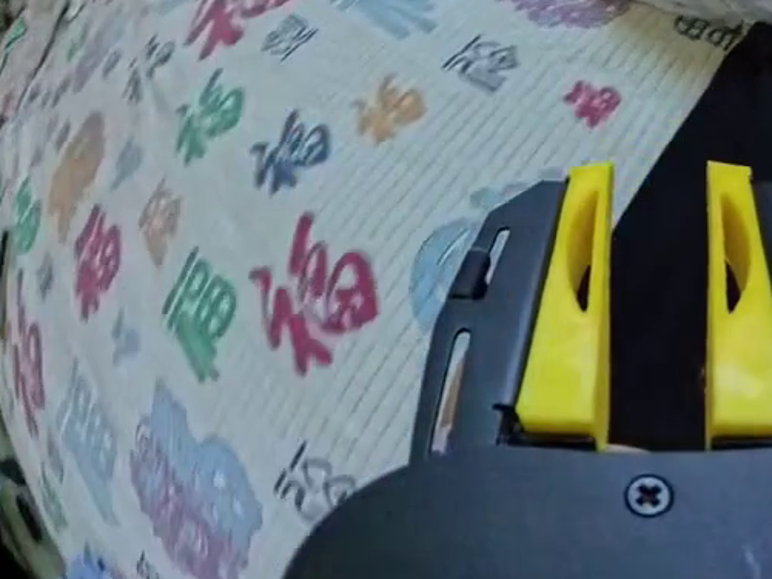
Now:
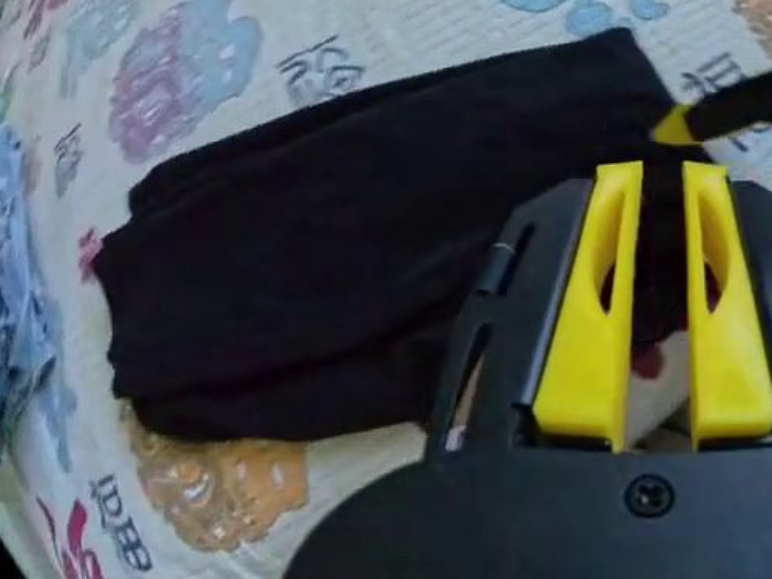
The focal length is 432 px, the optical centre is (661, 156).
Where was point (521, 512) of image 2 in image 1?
on the gripper
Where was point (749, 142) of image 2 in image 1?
out of view
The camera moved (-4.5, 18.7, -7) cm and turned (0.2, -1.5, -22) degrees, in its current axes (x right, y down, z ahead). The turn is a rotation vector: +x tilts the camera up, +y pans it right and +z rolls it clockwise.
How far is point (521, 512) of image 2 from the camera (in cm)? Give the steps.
Match in image 1: it moves with the camera, so can't triangulate
Depth ≈ 4.3 cm
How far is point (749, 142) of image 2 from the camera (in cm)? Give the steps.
Match in image 1: out of view, so can't triangulate
Depth ≈ 34.6 cm
